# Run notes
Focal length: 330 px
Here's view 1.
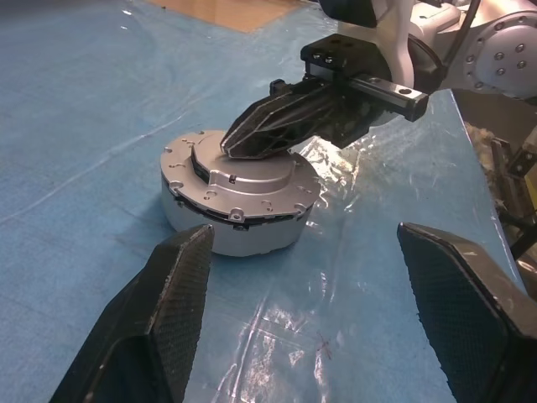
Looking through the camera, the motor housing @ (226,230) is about 6.6 inches away.
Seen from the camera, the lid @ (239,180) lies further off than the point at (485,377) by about 4.2 inches.
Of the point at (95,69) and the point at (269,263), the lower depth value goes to the point at (269,263).
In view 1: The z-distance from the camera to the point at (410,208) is 10.1 inches.
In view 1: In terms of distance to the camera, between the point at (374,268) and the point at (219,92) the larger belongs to the point at (219,92).
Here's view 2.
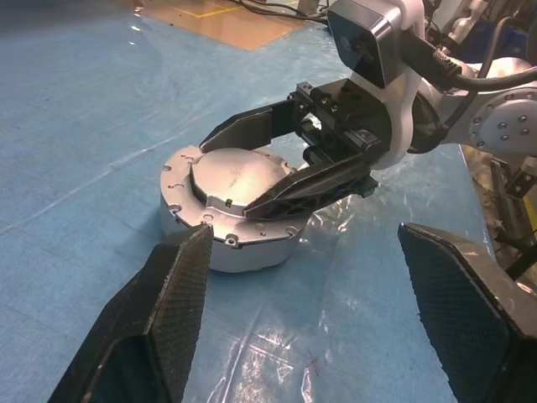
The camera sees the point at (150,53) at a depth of 17.7 inches.
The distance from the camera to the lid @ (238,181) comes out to 7.5 inches.
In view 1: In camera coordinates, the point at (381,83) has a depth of 6.5 inches.
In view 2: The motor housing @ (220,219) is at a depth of 7.0 inches.
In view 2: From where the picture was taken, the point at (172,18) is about 23.9 inches away.
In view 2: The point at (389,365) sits 6.6 inches from the camera.
